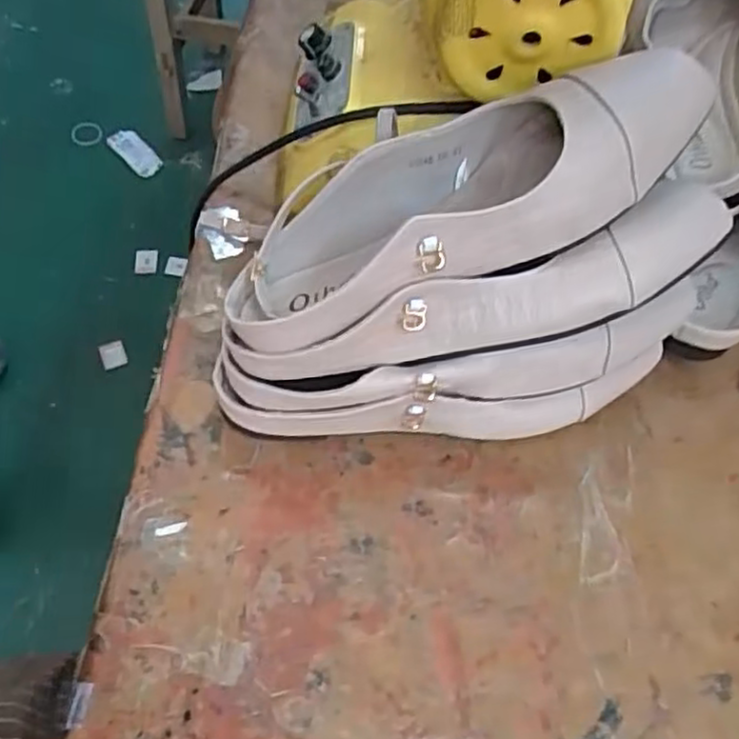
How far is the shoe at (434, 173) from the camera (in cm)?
34.8
